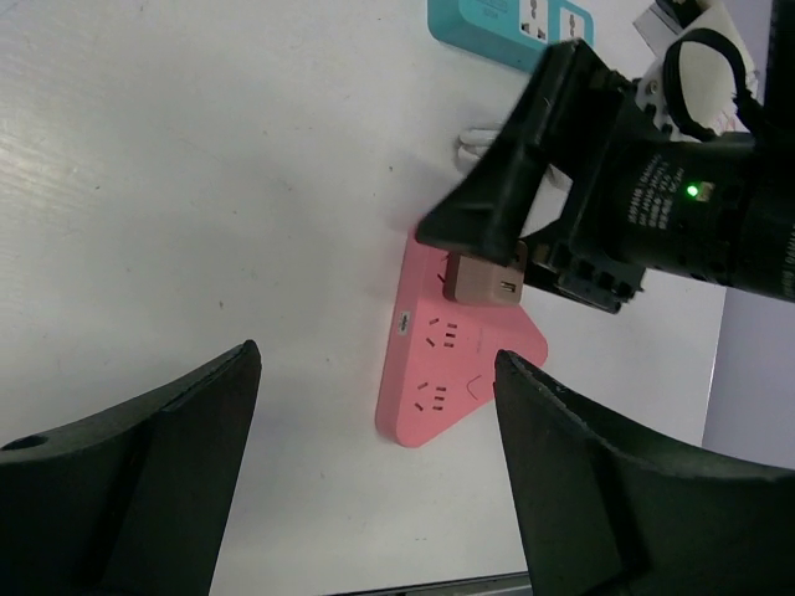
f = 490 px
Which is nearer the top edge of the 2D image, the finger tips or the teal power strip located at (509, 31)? The teal power strip located at (509, 31)
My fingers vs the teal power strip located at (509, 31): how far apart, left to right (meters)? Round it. Right by 0.08 m
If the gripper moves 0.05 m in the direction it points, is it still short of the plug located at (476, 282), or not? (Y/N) Y
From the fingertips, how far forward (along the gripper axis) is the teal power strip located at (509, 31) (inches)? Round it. Roughly 11 in
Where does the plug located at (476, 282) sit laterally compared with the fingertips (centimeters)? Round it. Right by 5 cm
